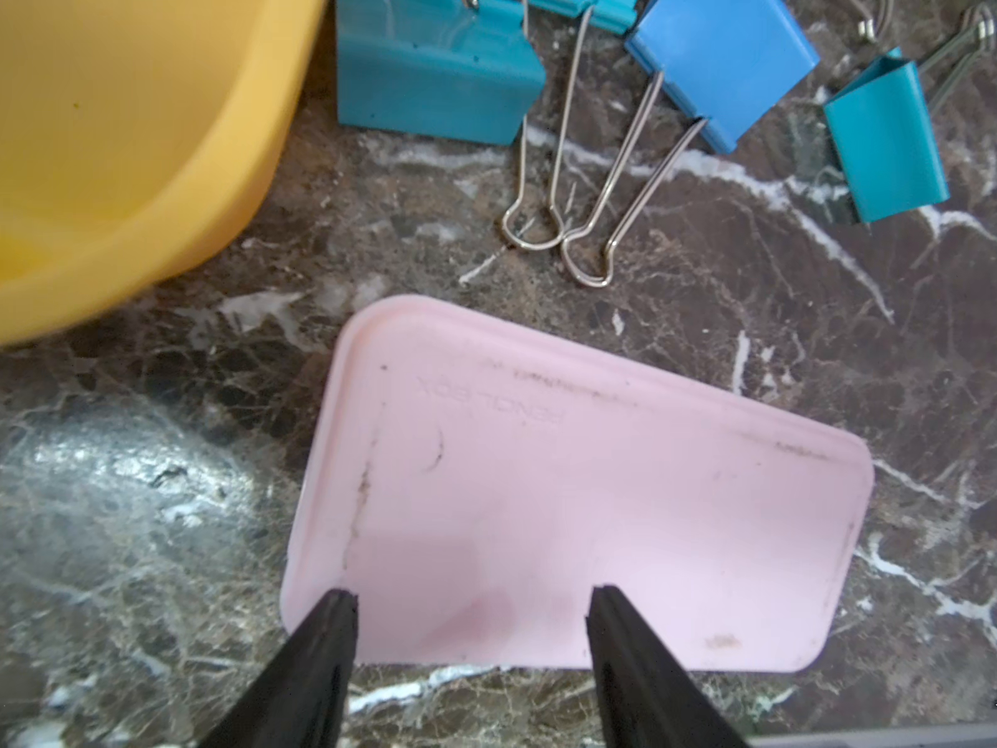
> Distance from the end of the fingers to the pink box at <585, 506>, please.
About 0.044 metres.
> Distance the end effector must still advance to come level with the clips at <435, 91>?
About 0.061 metres.
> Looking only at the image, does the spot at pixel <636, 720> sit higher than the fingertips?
No.
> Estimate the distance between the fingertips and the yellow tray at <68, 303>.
About 0.088 metres.
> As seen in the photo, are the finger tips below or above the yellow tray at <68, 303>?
Below.
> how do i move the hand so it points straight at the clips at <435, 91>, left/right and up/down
Left: 0.009 metres, then up: 0.100 metres.
